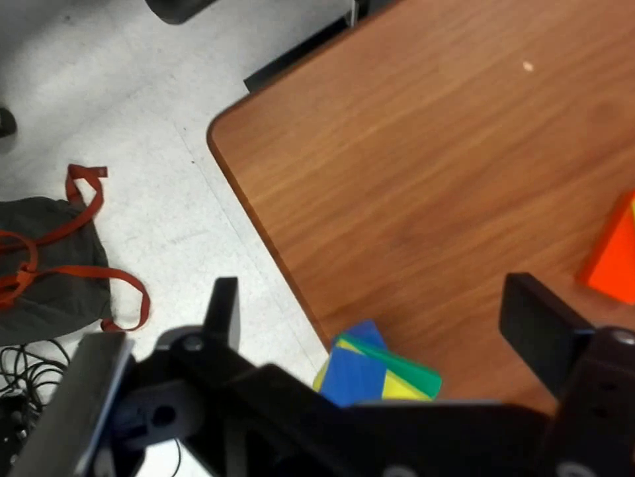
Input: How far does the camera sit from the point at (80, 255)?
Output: 39.4 in
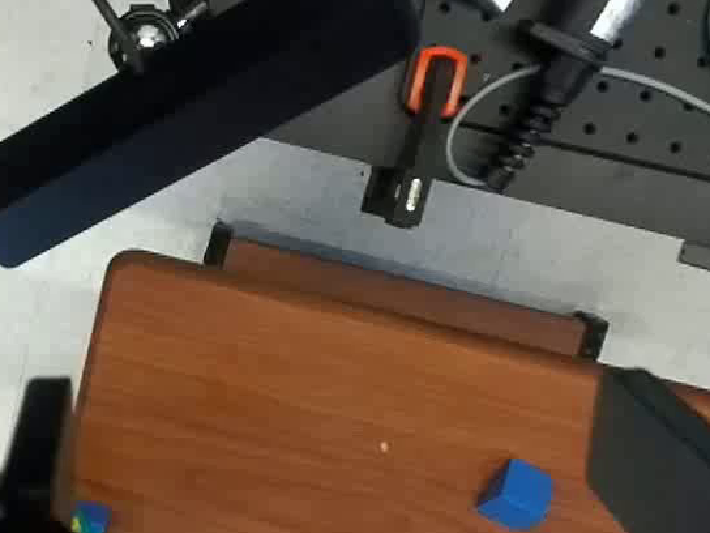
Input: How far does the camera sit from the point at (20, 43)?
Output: 48.5 in
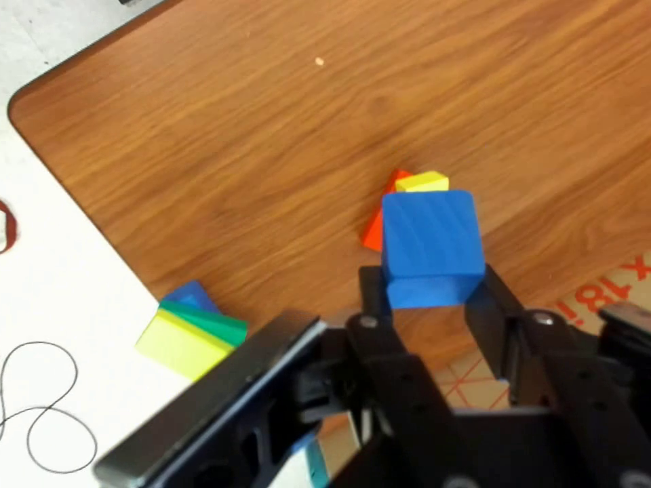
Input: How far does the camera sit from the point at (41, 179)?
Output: 39.3 in
